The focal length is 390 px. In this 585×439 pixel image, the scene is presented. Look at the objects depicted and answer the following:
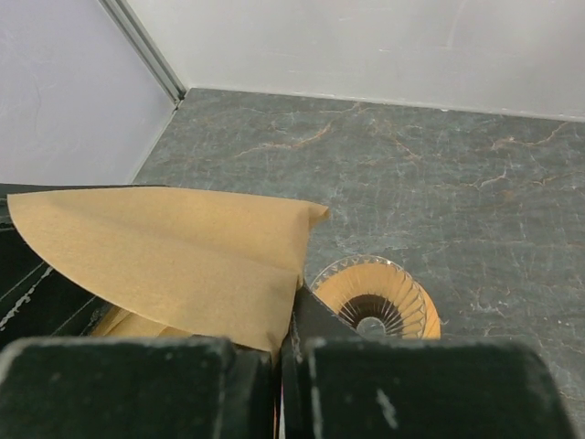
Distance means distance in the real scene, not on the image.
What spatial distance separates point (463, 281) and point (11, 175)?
2.261 feet

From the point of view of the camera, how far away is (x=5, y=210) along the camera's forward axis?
10.8 centimetres

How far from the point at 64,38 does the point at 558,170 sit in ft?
2.546

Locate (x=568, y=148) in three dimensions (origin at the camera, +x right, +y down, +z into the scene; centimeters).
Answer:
(37.3, -9.6, 53.8)

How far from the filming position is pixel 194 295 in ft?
0.311

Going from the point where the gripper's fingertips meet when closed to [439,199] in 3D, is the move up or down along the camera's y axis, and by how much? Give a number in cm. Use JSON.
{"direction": "up", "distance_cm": 4.5}

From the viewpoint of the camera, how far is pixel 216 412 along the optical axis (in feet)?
0.110

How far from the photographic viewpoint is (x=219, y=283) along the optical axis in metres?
0.098

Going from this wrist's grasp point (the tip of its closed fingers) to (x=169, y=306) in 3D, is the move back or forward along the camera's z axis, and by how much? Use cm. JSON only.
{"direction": "back", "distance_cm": 5.7}

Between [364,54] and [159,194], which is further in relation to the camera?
[364,54]

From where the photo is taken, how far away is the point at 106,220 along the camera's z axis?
109 millimetres

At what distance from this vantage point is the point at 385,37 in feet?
1.852

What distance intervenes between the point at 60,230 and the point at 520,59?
58.7cm

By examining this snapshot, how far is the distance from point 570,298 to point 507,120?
0.271m

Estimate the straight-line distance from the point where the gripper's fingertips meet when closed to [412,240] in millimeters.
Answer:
421

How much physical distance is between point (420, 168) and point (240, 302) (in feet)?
1.769

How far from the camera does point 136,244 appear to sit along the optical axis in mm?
104

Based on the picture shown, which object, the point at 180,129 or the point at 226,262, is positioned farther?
the point at 180,129

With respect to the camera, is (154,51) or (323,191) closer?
(323,191)

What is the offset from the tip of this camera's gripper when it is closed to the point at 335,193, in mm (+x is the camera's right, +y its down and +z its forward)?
(72, -58, 457)

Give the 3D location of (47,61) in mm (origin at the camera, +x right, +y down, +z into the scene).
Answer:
(-397, -256, 625)

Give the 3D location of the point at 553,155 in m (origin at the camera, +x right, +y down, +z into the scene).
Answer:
(0.354, -0.088, 0.539)

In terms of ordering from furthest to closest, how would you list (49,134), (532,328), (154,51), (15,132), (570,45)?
(154,51) > (49,134) > (15,132) > (570,45) > (532,328)

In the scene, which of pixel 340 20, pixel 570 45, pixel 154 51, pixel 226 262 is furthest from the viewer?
pixel 154 51

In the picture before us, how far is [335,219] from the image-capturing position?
584mm

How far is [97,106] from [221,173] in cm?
27.2

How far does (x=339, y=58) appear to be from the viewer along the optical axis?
0.629 m
